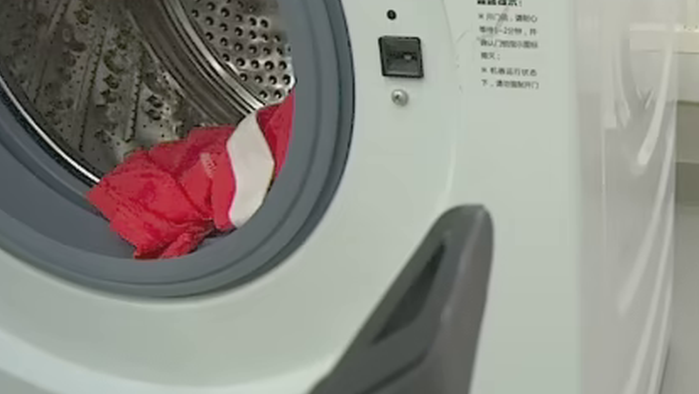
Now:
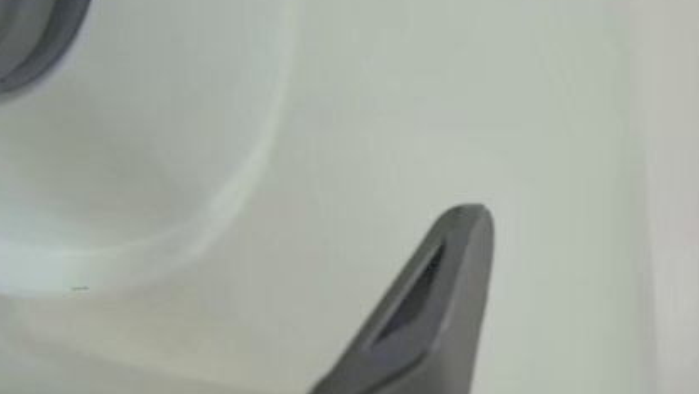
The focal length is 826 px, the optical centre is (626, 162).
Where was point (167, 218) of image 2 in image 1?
[312, 358]
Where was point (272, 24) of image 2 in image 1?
[413, 249]
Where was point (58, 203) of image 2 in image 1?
[233, 356]
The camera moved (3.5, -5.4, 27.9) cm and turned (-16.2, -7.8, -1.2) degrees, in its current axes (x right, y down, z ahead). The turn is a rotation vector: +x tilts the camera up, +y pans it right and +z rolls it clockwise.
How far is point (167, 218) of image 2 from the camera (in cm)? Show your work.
In image 1: (312, 358)
Lens distortion: small
Without the rotation = (312, 358) rotated by (16.2, 7.8, 1.2) degrees = (440, 113)
Disparity in x = 440 - 167 = 273 px
Pixels from centre = 440 - 626 = -186 px
Depth = (focal length * move right - pixels from centre * move ahead) / disparity = (826 * 3.5 - (-186) * 27.9) / 273 = (2891 - (-5189.4)) / 273 = 8080.4 / 273 = 29.6 cm
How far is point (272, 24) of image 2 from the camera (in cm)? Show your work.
In image 1: (413, 249)
Lens distortion: small
Without the rotation = (413, 249) rotated by (16.2, 7.8, 1.2) degrees = (529, 11)
Disparity in x = 529 - 272 = 257 px
Pixels from centre = 529 - 626 = -97 px
Depth = (focal length * move right - pixels from centre * move ahead) / disparity = (826 * 3.5 - (-97) * 27.9) / 257 = (2891 - (-2706.3)) / 257 = 5597.3 / 257 = 21.8 cm
